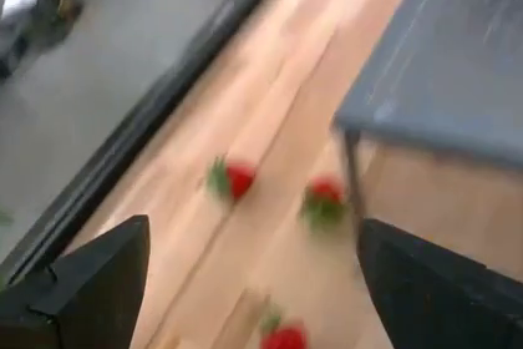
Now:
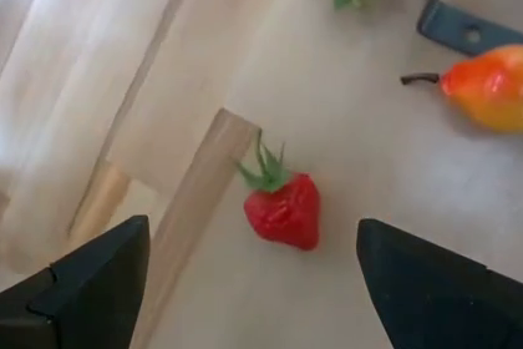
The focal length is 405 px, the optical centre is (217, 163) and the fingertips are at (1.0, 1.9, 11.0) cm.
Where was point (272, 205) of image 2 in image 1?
[276, 340]
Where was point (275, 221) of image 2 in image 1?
out of view
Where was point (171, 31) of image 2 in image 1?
[215, 248]
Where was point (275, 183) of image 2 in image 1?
[279, 326]
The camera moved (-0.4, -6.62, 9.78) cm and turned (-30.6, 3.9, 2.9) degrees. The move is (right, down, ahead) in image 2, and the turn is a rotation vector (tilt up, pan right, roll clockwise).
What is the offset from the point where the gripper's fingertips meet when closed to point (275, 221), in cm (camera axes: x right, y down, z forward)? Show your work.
Same point in image 1: out of view, so can't triangulate
Estimated depth ≈ 17.6 cm
Right of the camera = (x − centre x) × depth ÷ focal length = (275 − 217) × 17.6 ÷ 405 = 2.5 cm
Down from the camera = (y − centre y) × depth ÷ focal length = (221 − 163) × 17.6 ÷ 405 = 2.5 cm
From the fingertips = (right, down, depth) − fingertips = (2.5, 2.5, 17.6) − (1.0, 1.9, 11.0) = (1.5, 0.6, 6.6) cm
Would the fingertips close on that exact spot? no
